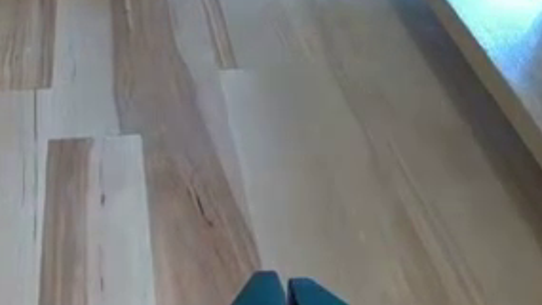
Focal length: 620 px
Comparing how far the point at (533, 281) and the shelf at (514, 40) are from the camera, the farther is the shelf at (514, 40).
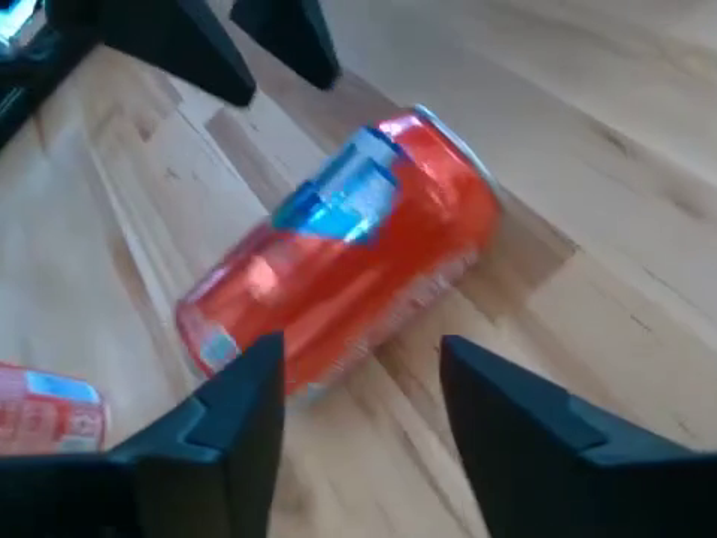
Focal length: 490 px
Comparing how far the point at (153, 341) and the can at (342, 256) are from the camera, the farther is the point at (153, 341).
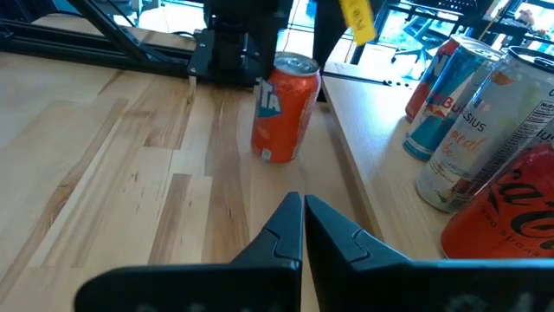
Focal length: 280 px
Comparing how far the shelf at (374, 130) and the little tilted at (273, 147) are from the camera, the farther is the shelf.
